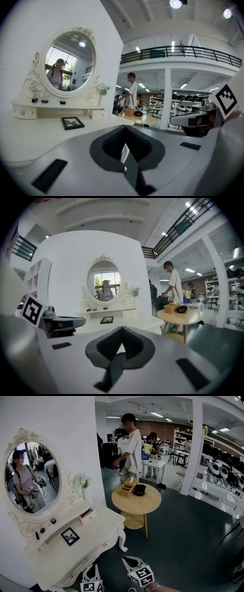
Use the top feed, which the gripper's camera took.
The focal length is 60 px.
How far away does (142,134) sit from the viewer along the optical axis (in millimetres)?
76

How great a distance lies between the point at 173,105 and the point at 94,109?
2794mm

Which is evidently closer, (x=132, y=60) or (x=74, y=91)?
(x=74, y=91)

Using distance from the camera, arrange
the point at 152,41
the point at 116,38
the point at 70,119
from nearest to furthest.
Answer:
the point at 70,119, the point at 116,38, the point at 152,41

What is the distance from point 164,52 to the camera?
85.93 inches

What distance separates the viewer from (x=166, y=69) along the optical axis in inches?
79.53

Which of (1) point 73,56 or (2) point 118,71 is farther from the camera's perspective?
(2) point 118,71

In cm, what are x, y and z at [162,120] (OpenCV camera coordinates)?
(152.6, 87.2, 203.6)

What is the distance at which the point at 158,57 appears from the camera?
234.7cm

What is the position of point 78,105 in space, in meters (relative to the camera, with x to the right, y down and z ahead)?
(-0.376, 0.068, 0.474)

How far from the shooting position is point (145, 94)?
5192mm

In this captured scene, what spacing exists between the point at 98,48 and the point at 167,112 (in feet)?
8.69

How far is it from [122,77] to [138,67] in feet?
5.12

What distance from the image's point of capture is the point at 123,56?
350.5cm

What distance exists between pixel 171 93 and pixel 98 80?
244.3cm

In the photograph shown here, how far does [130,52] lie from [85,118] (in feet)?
13.37

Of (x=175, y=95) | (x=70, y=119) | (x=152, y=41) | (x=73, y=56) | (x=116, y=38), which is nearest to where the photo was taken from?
(x=70, y=119)

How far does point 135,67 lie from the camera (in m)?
2.91

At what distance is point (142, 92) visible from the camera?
17.020 feet

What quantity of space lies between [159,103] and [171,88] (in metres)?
2.84

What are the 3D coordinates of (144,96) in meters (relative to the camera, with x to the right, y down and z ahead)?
(1.995, -0.081, 5.219)

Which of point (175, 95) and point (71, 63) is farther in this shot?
point (175, 95)

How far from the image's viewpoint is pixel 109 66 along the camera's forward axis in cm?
80.3
